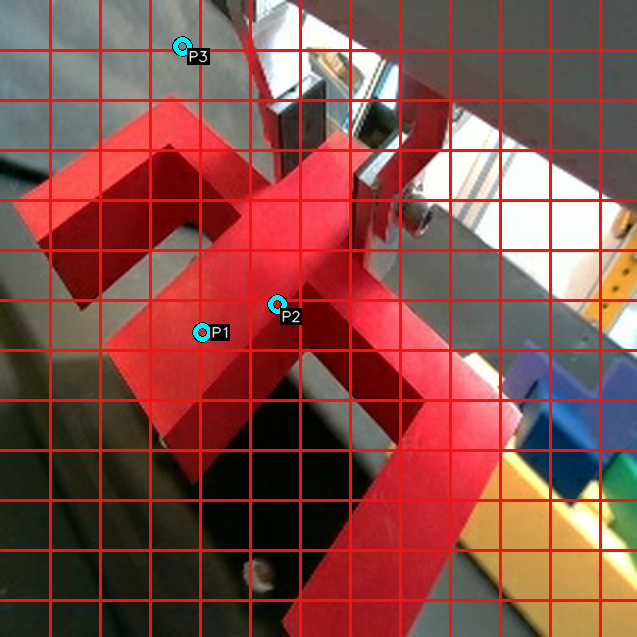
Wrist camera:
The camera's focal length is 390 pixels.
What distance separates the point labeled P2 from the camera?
115 millimeters

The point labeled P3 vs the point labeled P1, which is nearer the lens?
the point labeled P1

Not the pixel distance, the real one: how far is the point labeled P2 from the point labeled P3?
354 millimeters

